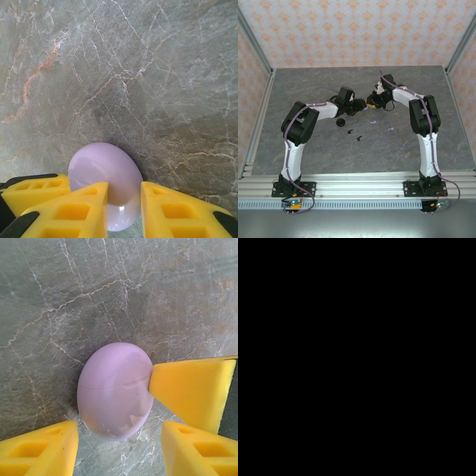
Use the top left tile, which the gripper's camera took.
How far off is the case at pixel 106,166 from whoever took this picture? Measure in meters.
Depth: 0.096 m.
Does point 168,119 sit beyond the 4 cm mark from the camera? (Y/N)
Y
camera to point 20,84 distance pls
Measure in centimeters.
It's 18.7 cm away.
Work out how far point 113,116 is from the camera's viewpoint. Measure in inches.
Somewhere near 4.3 in.
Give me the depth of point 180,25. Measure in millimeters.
I'd estimate 72 mm.
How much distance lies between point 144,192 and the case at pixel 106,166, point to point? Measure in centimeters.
About 2.4 cm.
